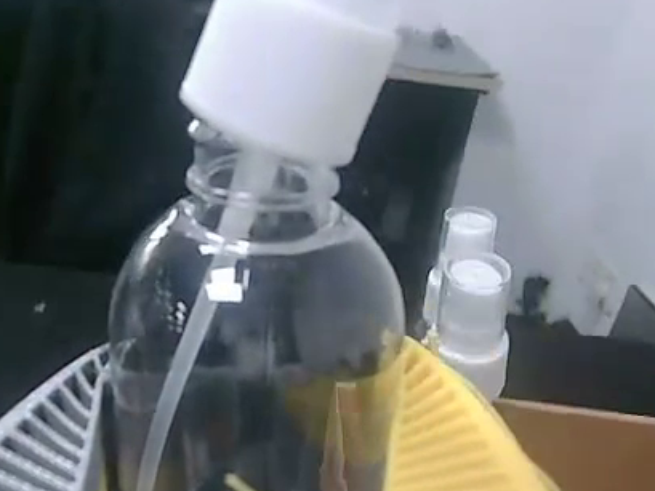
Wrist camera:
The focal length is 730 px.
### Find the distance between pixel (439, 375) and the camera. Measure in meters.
roughly 0.114 meters

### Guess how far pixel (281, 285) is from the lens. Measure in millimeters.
roughly 93 millimeters

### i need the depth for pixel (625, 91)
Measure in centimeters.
roughly 152.9 centimeters

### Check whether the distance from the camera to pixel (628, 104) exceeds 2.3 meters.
no

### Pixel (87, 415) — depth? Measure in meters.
roughly 0.102 meters

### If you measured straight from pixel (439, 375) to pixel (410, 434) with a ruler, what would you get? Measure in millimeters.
roughly 13 millimeters

